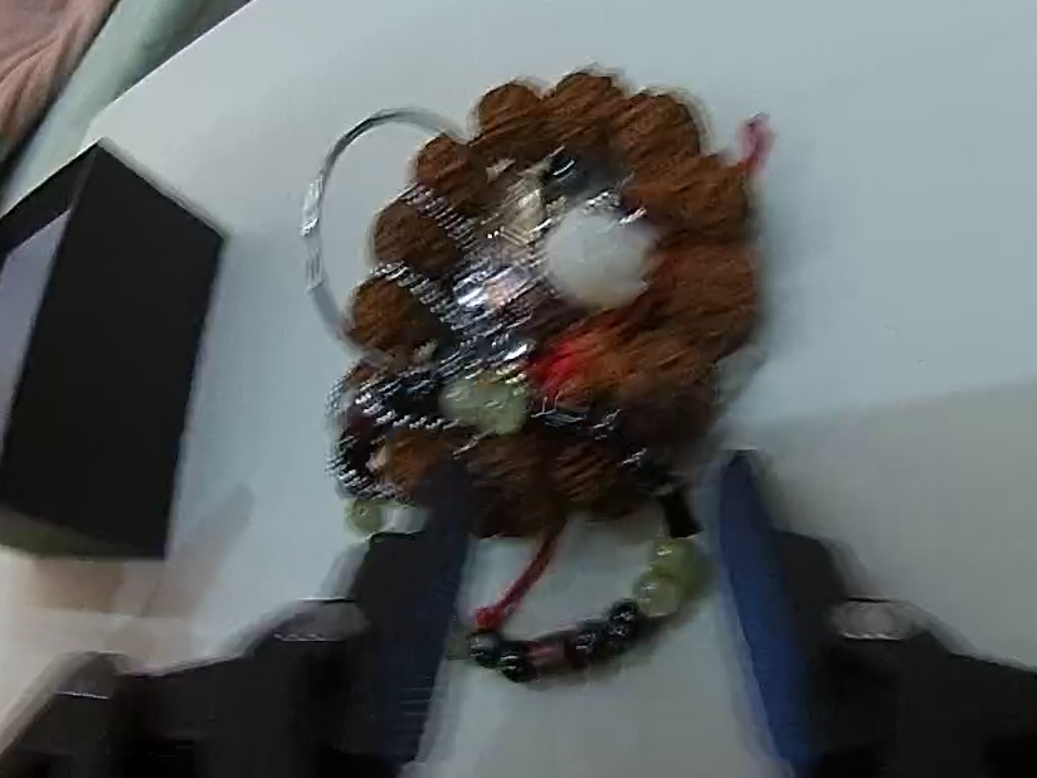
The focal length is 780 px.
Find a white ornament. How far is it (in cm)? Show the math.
Pixel: (593, 249)
Edge pixels: (542, 244), (647, 269)
Span in pixels = sqrt((647 - 542)^2 + (269 - 244)^2) = 108 px
True span ≈ 1.8 cm
Depth = focal length * true span / span in pixels = 780 * 1.8 / 108 = 13.0 cm
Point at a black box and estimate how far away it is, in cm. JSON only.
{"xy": [83, 301], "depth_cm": 19.0}
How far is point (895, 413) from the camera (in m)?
0.118
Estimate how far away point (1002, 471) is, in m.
0.104
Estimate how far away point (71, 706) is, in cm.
6.0
